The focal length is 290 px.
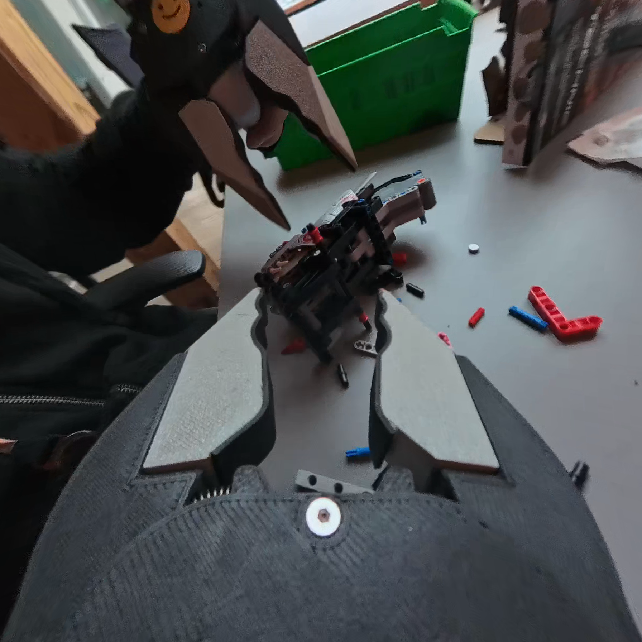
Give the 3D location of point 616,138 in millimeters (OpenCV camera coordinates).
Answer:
(271, -168, 263)

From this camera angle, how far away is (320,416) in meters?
0.197

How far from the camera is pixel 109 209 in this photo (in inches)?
13.10

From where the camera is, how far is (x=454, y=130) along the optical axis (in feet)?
1.241

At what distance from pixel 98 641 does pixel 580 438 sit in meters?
0.196

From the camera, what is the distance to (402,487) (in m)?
0.058

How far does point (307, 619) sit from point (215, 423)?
0.042 meters

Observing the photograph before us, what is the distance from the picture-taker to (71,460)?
0.637ft

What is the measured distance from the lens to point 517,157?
0.285m

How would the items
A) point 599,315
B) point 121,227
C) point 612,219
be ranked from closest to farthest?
1. point 599,315
2. point 612,219
3. point 121,227

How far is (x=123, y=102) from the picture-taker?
0.274m

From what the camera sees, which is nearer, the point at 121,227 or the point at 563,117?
the point at 563,117

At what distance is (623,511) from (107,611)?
19.0 centimetres

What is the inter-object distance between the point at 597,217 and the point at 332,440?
266mm

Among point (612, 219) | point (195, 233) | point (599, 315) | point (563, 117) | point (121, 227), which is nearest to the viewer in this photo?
point (599, 315)

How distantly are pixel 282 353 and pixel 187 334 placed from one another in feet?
0.460

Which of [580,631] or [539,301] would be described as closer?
[580,631]

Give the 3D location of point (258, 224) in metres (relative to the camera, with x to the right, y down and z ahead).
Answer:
(-0.084, -0.129, 0.388)

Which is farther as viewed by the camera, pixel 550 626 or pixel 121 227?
pixel 121 227

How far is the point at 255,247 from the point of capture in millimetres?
354

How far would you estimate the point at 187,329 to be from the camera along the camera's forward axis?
0.326m

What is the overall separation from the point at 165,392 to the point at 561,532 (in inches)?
3.59

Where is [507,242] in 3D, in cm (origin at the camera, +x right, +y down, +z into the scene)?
(15.5, -6.6, 24.0)
